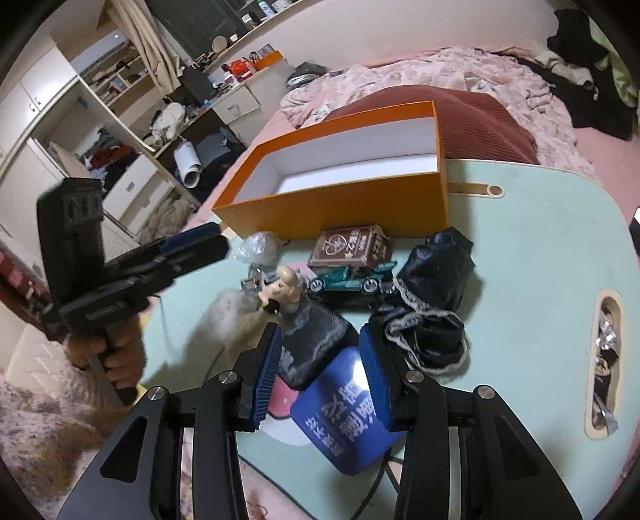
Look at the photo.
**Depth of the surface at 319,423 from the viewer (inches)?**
About 4.8in

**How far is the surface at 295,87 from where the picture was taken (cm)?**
About 114.0cm

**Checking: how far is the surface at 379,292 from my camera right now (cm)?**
About 14.9cm

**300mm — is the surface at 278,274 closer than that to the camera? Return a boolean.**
True

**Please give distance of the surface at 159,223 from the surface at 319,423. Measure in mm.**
About 1923mm

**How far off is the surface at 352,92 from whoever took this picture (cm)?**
About 58.6cm

